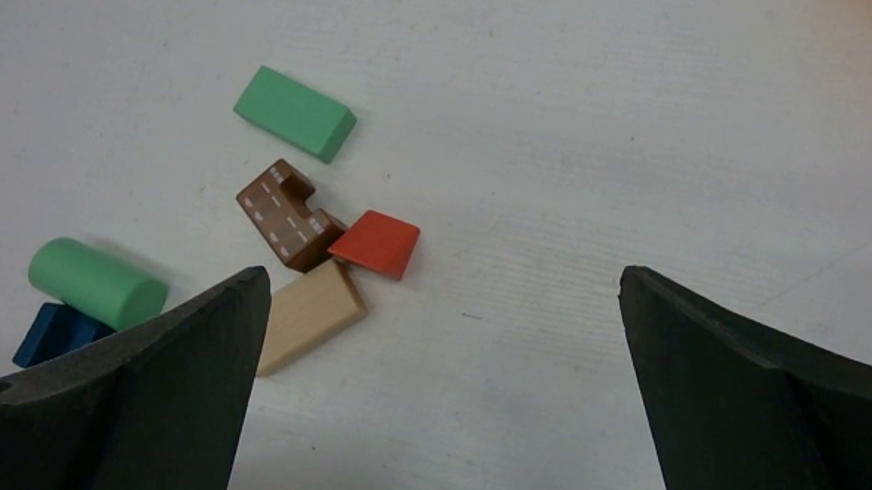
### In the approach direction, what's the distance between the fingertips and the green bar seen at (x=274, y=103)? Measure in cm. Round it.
Roughly 14 centimetres ahead of the tips.

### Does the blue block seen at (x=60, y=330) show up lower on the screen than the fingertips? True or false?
True.

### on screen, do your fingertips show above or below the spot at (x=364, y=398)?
The fingertips appear above the spot at (x=364, y=398) in the photo.

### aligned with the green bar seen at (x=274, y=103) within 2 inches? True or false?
False.

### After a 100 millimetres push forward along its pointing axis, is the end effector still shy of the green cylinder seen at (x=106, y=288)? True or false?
False.

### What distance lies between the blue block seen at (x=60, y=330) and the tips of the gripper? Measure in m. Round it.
The gap is 0.22 metres.

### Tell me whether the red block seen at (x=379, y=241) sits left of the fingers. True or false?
True.

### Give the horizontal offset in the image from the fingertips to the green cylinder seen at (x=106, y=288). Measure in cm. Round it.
Roughly 16 centimetres to the left.

